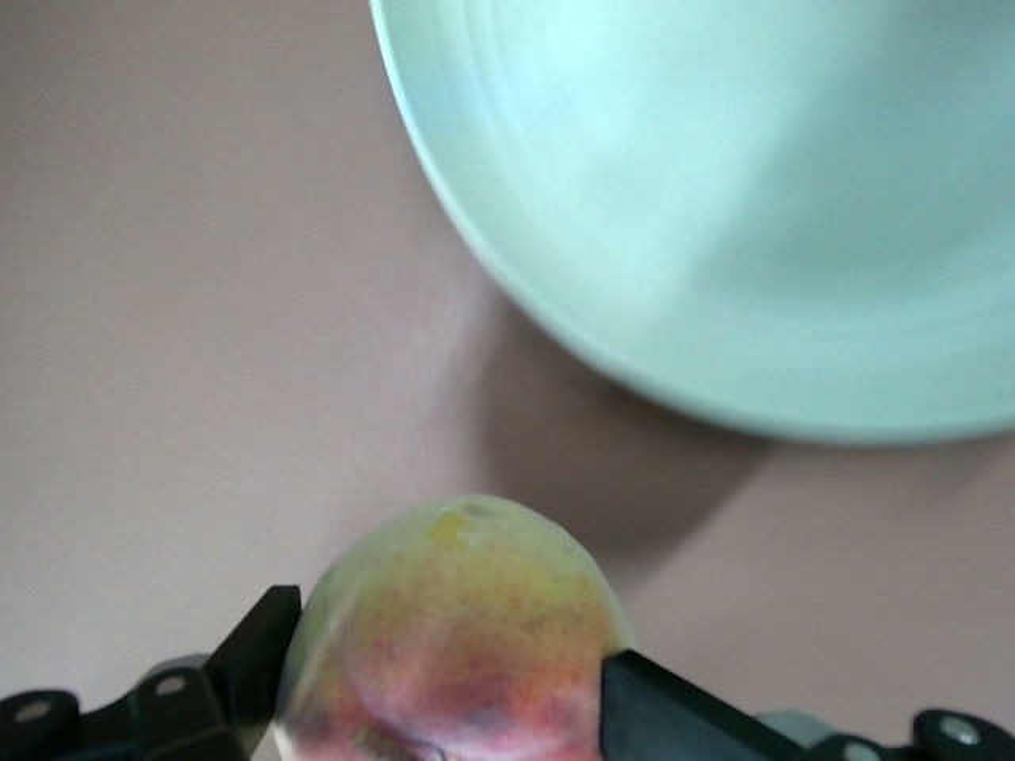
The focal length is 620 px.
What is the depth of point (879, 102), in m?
0.14
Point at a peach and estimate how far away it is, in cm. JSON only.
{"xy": [452, 641], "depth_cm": 11.9}
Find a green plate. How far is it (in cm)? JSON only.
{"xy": [749, 202], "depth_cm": 15.9}
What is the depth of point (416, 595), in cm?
12.2
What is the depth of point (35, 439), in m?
0.26
